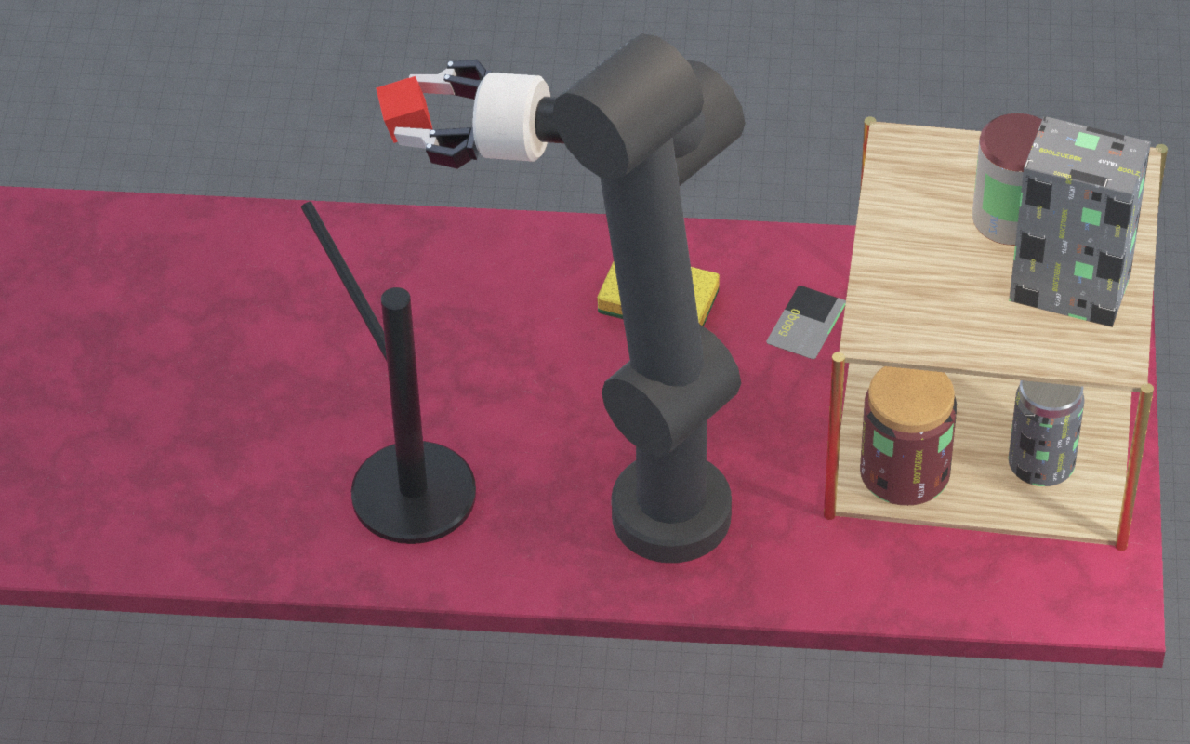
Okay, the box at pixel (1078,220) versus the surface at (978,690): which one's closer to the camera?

box at pixel (1078,220)

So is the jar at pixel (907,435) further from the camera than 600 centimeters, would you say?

No

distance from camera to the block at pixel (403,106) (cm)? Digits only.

324

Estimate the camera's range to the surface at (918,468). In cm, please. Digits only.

332

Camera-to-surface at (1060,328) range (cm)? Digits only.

321

